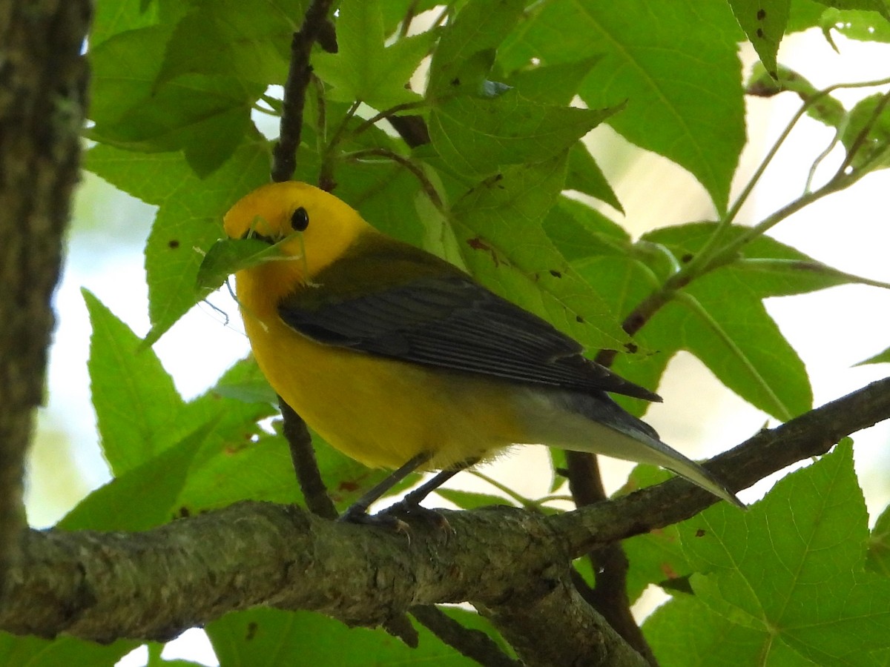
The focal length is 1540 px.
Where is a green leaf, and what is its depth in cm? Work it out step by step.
Location: (194, 232)
Edges: (146, 342), (251, 141)
Size in pixels = √((251 - 146)² + (342 - 141)²) = 227 px
Actual size ≈ 4.1 cm
Distance = focal length × actual size / size in pixels = 1540 × 4.1 / 227 = 27.8 cm
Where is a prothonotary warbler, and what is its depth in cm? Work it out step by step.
Location: (417, 352)
Edges: (228, 235), (737, 502)
Size in pixels = √((737 - 228)² + (502 - 235)²) = 575 px
Actual size ≈ 11.6 cm
Distance = focal length × actual size / size in pixels = 1540 × 11.6 / 575 = 31.1 cm
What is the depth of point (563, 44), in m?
0.290
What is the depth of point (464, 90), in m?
0.241
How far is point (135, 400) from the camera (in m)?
0.281
